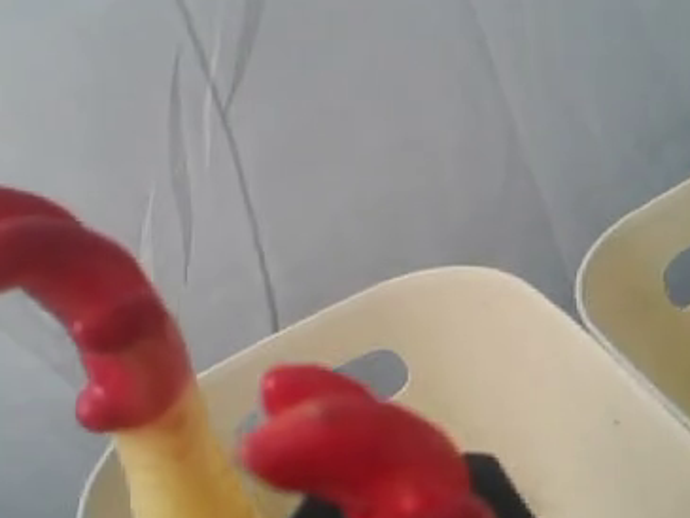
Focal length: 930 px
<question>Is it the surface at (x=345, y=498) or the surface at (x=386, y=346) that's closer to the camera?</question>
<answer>the surface at (x=345, y=498)</answer>
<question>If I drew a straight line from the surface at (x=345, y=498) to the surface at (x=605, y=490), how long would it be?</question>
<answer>~24 centimeters</answer>
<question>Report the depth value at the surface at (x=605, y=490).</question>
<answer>~31 centimeters</answer>
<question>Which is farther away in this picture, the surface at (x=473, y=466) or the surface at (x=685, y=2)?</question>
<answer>the surface at (x=685, y=2)</answer>
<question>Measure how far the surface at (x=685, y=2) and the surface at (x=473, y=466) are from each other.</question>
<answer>~47 centimeters</answer>
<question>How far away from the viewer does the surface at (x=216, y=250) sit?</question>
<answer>~50 centimeters</answer>
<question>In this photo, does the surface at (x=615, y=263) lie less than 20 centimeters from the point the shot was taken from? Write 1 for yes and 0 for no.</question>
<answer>0</answer>
